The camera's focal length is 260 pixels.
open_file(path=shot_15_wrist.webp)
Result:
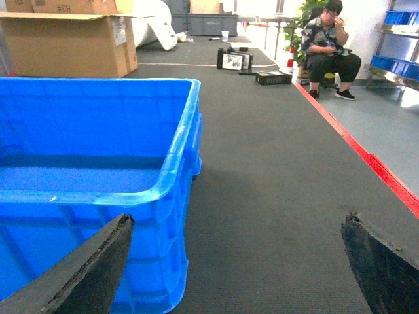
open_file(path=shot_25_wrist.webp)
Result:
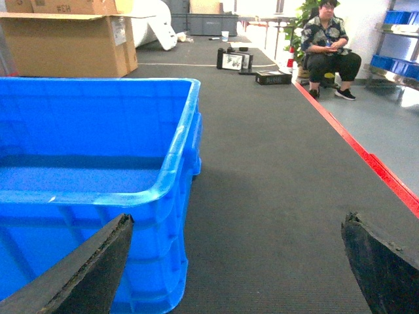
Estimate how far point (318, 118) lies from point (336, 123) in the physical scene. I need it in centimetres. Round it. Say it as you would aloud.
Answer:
Six centimetres
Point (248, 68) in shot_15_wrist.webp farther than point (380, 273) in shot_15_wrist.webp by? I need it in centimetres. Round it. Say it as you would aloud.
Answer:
One hundred twenty-nine centimetres
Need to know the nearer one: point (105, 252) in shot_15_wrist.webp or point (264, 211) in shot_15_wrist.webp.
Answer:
Point (105, 252) in shot_15_wrist.webp
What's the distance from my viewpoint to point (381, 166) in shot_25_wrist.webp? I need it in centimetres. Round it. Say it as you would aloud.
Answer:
Fifty-six centimetres
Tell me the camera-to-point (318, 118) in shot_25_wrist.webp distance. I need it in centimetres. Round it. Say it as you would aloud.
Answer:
Eighty-one centimetres
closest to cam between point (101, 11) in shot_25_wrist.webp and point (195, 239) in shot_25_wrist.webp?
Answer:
Point (195, 239) in shot_25_wrist.webp
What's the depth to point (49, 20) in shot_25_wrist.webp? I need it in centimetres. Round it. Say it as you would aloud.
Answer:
One hundred three centimetres
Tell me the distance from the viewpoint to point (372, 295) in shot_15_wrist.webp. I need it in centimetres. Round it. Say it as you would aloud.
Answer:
Nine centimetres
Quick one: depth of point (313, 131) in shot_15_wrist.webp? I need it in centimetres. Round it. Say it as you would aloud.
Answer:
Seventy-two centimetres
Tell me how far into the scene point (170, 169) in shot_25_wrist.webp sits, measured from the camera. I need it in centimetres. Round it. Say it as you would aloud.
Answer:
Twenty-three centimetres
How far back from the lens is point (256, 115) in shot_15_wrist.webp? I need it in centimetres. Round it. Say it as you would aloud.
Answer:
Eighty-two centimetres
